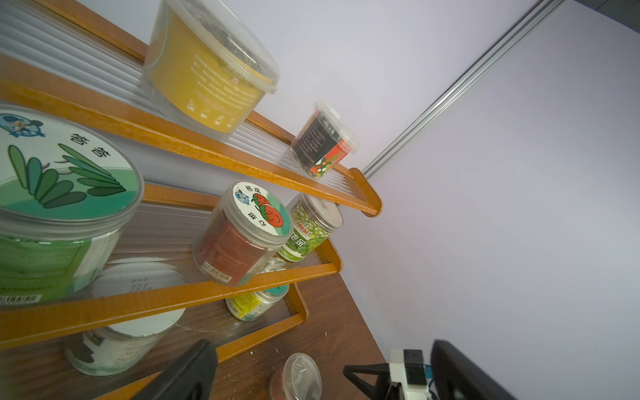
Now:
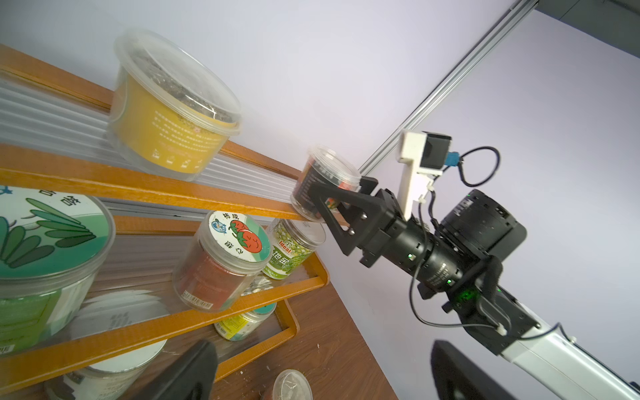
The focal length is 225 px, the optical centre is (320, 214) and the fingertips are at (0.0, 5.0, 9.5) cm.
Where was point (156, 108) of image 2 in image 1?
[196, 52]
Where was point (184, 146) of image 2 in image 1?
[220, 99]
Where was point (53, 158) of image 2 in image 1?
[92, 93]
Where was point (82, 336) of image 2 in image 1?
[106, 295]
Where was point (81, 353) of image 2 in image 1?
[105, 311]
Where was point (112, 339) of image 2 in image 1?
[134, 301]
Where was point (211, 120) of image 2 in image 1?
[252, 70]
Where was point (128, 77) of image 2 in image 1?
[170, 13]
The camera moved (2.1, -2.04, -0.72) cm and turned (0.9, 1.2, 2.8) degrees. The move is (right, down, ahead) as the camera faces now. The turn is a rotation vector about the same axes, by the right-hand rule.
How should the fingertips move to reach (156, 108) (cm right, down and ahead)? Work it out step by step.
Same point in image 1: (196, 52)
Lens distortion: small
Corrected for the turn = (196, 52) rotated by (-0.9, -1.2, -2.8) degrees = (183, 62)
Shift in y = 62 - 108 = -46 px
Pixels from centre = 62 - 214 = -152 px
Depth = (focal length · move down - pixels from centre · move ahead) / shift = (225 · (-2.04) - (-152) · (-0.72)) / (-46) = (-459 - 109.44) / (-46) = -568.44 / (-46) = 12.4 cm
Right of the camera ≈ -9.1 cm
Down from the camera ≈ -5.4 cm
Offset = (right, down, depth) - fingertips = (-9.1, -5.4, 12.4) - (0.0, 5.0, 9.5) = (-9.1, -10.4, 2.9) cm
Between the fingers? no
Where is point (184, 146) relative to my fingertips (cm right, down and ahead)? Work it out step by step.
Same point in image 1: (220, 99)
Lens distortion: small, but non-square pixels can throw off triangulation
Depth by eye ≈ 14.9 cm
Right of the camera ≈ -9.0 cm
Down from the camera ≈ -4.2 cm
Offset = (right, down, depth) - fingertips = (-9.0, -4.2, 14.9) - (0.0, 5.0, 9.5) = (-9.0, -9.2, 5.4) cm
Between the fingers? no
